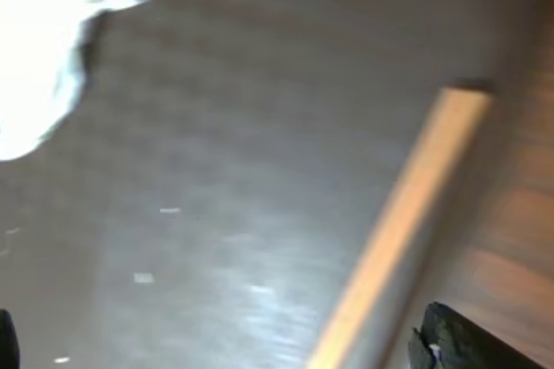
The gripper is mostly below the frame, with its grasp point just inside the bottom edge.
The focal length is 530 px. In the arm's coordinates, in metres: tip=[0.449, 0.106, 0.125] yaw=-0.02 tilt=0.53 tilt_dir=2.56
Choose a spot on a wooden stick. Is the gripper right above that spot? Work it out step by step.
Wooden stick: at (461, 105)
Spot straight below the gripper: (356, 200)
Error right in the picture ≈ 0.035 m
Error up in the picture ≈ 0.039 m
Picture right, in the arm's axes = (cos(yaw), sin(yaw)) = (cos(-0.02), sin(-0.02)) = (1.000, -0.020)
Picture up, in the arm's axes = (-sin(yaw), cos(yaw)) = (0.020, 1.000)
Move = error right × picture right + error up × picture up = 0.035 × (1.000, -0.020) + 0.039 × (0.020, 1.000) = (0.036, 0.038) m
Target = tip + move = (0.449, 0.106) + (0.036, 0.038) = (0.485, 0.144) m
Distance to move = √(0.036² + 0.038²) = 0.052 m
Lined up (within 0.02 m)? 0.052 ≥ 0.02, so no
